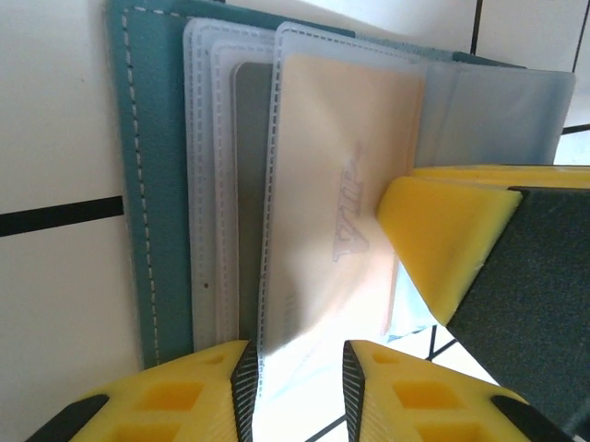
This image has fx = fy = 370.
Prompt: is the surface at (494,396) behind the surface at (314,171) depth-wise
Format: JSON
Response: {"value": false}

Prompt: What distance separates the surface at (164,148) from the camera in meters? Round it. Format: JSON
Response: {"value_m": 0.07}

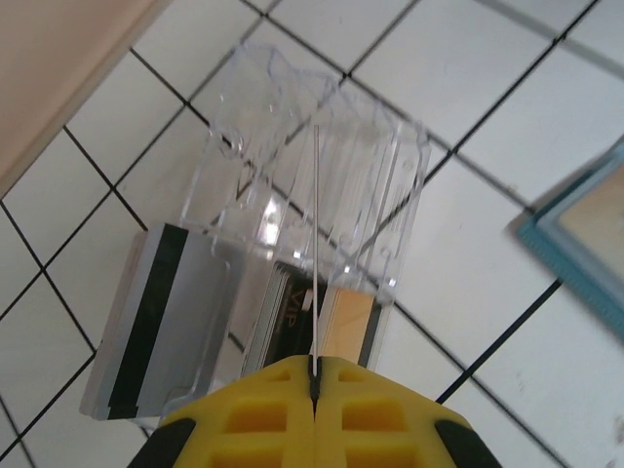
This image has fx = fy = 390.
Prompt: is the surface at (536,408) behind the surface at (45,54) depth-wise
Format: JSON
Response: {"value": false}

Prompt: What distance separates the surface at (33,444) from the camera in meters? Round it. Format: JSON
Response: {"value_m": 0.31}

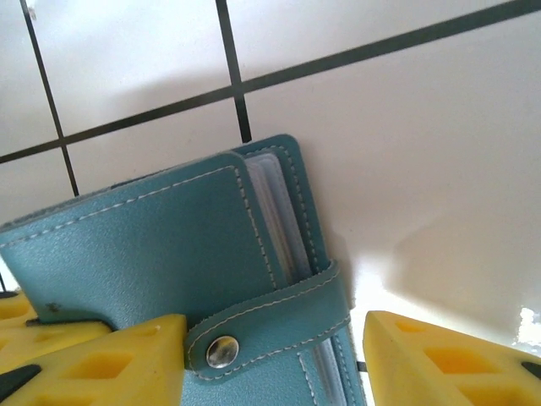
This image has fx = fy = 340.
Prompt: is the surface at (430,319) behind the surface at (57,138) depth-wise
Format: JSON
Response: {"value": false}

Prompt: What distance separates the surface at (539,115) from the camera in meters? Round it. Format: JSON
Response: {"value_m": 0.08}

